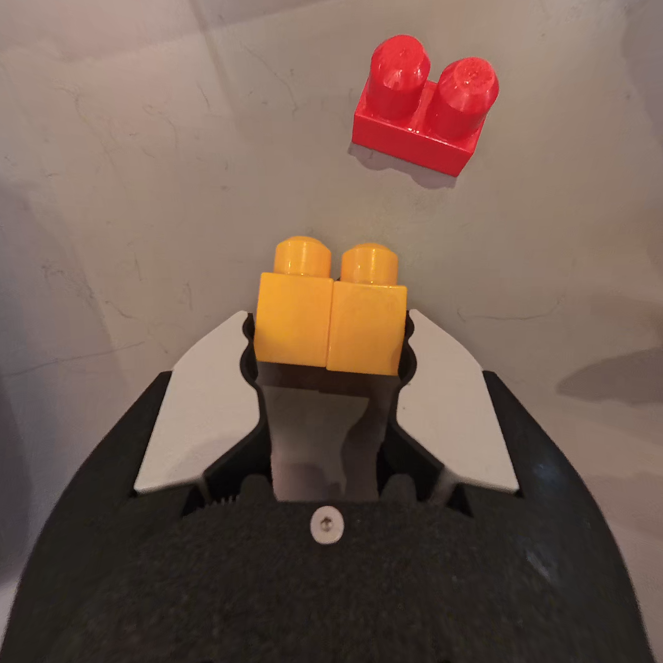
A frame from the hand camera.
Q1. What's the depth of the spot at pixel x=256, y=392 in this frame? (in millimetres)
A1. Approx. 81 millimetres

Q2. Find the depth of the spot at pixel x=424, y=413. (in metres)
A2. Approx. 0.075 metres

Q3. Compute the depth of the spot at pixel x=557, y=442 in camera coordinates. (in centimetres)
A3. Approx. 14.2 centimetres

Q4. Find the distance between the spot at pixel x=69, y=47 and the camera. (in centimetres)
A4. Approx. 16.4 centimetres

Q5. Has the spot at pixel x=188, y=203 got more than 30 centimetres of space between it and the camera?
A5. Nope

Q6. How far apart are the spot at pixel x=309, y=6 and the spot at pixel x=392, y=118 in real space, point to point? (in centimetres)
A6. Approx. 10.4 centimetres

